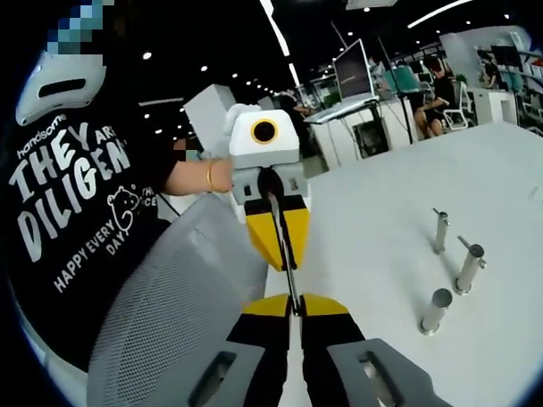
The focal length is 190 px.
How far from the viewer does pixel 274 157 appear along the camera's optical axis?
205mm

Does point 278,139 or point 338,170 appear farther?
point 338,170

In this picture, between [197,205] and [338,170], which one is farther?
[338,170]

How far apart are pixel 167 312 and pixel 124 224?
0.126 meters

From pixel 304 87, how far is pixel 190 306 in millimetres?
5058

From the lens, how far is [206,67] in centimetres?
294.5

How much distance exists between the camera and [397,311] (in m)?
0.152

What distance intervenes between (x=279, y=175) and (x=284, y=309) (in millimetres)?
140

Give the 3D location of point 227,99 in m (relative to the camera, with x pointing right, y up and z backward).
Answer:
(-1.039, 2.365, -3.780)

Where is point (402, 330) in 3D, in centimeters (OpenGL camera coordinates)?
(13.5, -13.3, -12.9)

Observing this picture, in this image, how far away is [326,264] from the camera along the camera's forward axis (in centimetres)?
27.0

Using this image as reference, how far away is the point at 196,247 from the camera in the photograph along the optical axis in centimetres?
28.5

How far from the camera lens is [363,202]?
361mm

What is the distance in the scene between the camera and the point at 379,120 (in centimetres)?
71.7

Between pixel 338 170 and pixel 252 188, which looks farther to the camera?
pixel 338 170

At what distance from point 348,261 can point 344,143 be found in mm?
1851

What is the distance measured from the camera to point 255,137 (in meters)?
0.189

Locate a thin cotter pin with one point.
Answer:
[292,288]
